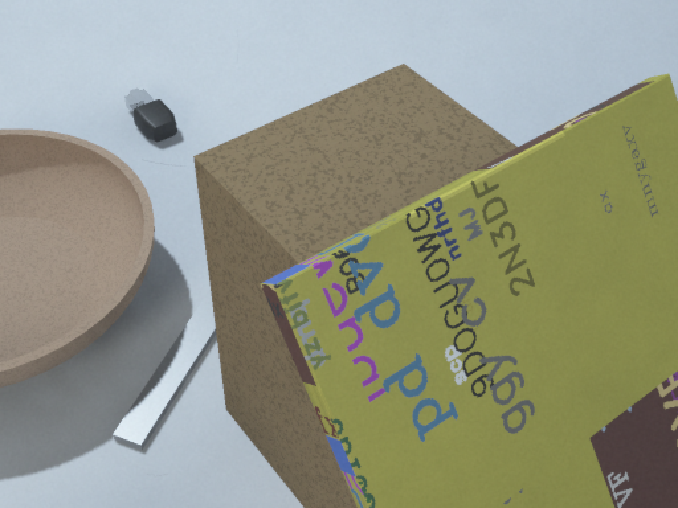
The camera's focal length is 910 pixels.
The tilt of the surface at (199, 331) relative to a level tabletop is 0 degrees.
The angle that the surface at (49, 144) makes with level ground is 80 degrees.
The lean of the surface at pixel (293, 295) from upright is 39 degrees.
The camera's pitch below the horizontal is 46 degrees.
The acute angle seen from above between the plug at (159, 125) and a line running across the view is 55 degrees.
